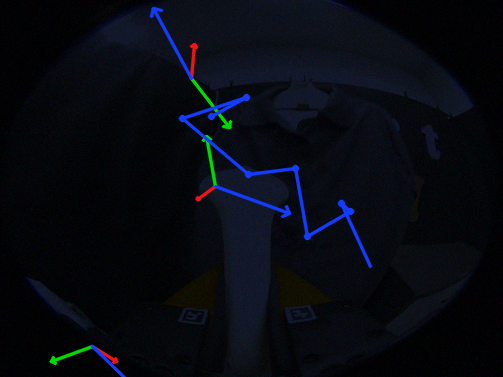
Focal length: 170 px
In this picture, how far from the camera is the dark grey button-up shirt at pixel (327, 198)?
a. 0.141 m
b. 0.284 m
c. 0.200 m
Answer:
b. 0.284 m
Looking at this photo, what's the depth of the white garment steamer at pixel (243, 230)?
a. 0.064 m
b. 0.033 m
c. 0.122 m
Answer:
c. 0.122 m
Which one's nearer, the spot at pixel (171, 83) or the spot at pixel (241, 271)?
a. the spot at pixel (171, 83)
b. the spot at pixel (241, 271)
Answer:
b. the spot at pixel (241, 271)
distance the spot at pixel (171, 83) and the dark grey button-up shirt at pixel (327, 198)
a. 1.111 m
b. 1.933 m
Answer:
a. 1.111 m
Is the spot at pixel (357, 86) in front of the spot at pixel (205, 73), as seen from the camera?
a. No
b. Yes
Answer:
b. Yes
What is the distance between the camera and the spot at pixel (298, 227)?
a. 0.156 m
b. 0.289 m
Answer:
b. 0.289 m
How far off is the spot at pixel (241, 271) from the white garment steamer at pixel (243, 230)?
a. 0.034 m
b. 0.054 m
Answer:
a. 0.034 m
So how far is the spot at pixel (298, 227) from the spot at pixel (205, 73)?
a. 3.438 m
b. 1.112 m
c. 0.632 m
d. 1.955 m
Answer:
d. 1.955 m
